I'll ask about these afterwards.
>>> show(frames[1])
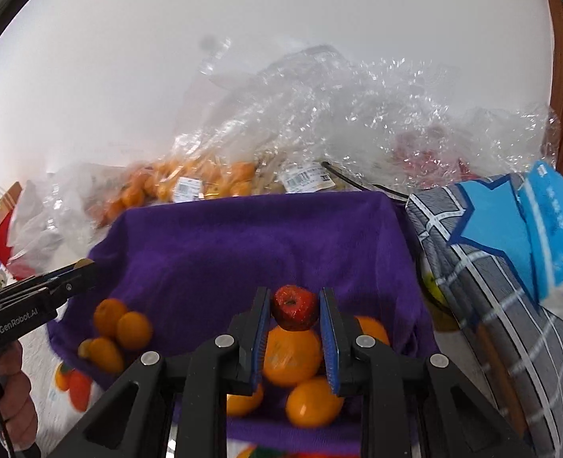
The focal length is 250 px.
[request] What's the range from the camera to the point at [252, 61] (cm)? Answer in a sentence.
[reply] Seen from the camera, the point at [252, 61] lies at a depth of 28.5 cm.
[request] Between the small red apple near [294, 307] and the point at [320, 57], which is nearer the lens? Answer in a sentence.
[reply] In the depth comparison of the point at [320, 57] and the small red apple near [294, 307], the closer one is the small red apple near [294, 307].
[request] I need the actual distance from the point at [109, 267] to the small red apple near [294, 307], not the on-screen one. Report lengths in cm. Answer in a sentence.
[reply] The point at [109, 267] and the small red apple near [294, 307] sit about 25.0 cm from each other.
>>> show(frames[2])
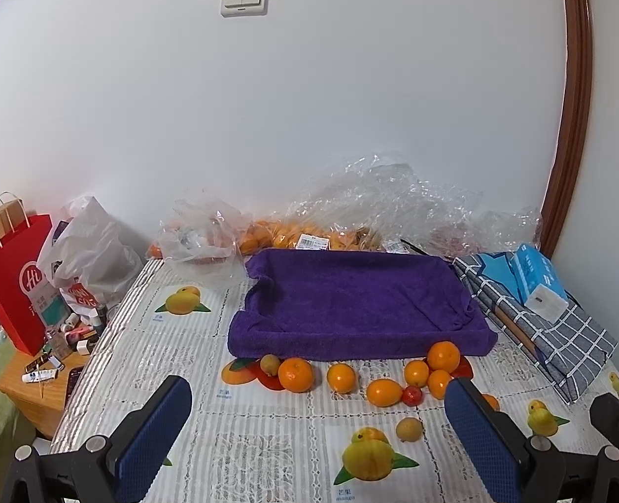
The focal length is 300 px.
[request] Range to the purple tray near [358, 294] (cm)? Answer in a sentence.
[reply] The purple tray near [358, 294] appears at a camera distance of 47.8 cm.
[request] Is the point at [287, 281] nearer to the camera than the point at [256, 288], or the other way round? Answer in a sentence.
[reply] The point at [256, 288] and the point at [287, 281] differ in depth, and the closer of them is the point at [256, 288].
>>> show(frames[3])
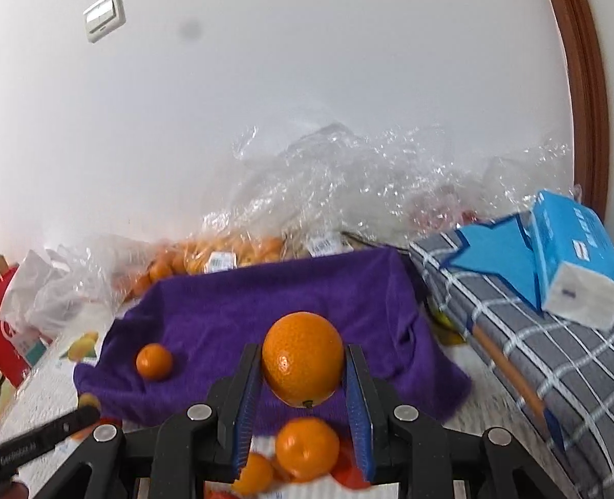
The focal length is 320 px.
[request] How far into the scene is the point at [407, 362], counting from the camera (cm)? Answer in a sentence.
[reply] The camera is separated from the point at [407, 362] by 22.9 cm.
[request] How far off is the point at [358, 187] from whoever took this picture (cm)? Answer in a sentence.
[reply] The camera sees the point at [358, 187] at a depth of 45.1 cm.
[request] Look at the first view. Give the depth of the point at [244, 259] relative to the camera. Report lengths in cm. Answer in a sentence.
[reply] The camera is separated from the point at [244, 259] by 23.7 cm.
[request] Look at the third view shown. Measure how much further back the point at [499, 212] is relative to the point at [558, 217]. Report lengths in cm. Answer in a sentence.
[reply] Measured from the camera, the point at [499, 212] sits behind the point at [558, 217] by 14.4 cm.
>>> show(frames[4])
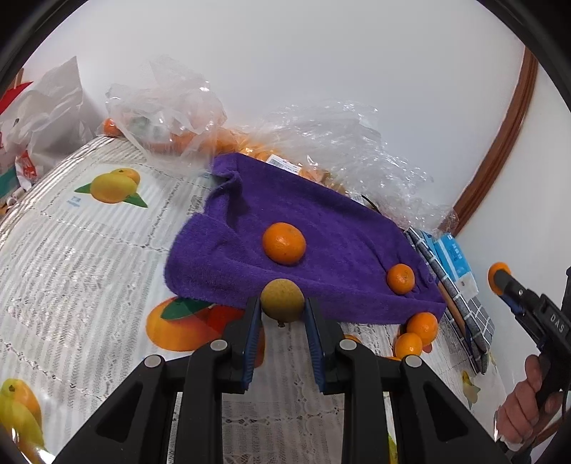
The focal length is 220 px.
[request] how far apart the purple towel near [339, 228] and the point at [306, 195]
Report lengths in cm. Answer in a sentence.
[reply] The distance of the purple towel near [339, 228] from the point at [306, 195] is about 7.3 cm.
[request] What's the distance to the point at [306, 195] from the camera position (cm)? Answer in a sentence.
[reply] The scene depth at the point at [306, 195] is 33.2 cm.
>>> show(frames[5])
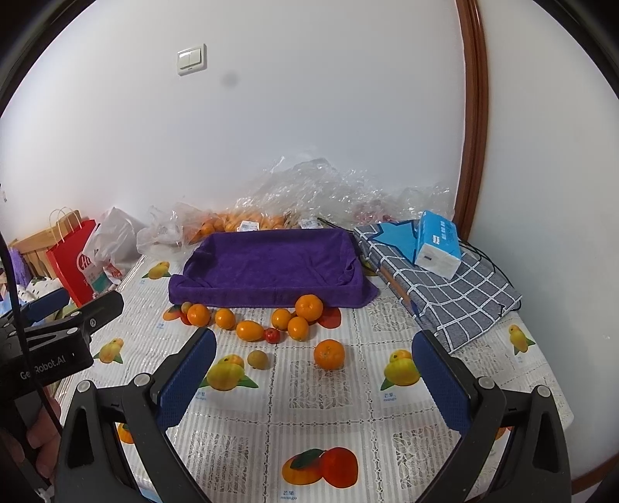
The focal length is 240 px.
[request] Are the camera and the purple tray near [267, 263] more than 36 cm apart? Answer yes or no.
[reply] Yes.
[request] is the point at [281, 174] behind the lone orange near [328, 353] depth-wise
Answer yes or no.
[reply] Yes.
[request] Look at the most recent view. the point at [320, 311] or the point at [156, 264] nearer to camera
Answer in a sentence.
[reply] From the camera's viewpoint, the closer of the point at [320, 311] and the point at [156, 264] is the point at [320, 311].
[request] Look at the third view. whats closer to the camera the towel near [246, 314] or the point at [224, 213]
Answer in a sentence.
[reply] Comparing the towel near [246, 314] and the point at [224, 213], the smaller distance from the camera belongs to the towel near [246, 314].
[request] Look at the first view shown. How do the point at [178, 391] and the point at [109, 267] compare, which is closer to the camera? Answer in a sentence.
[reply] Comparing how far the point at [178, 391] and the point at [109, 267] are from the camera, the nearer is the point at [178, 391].
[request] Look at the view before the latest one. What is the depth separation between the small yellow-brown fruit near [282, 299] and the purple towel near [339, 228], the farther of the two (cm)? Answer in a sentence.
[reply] Seen from the camera, the purple towel near [339, 228] lies further off than the small yellow-brown fruit near [282, 299] by about 21.9 cm.
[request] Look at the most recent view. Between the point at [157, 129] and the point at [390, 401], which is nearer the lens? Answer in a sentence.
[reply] Between the point at [390, 401] and the point at [157, 129], the one closer to the camera is the point at [390, 401].
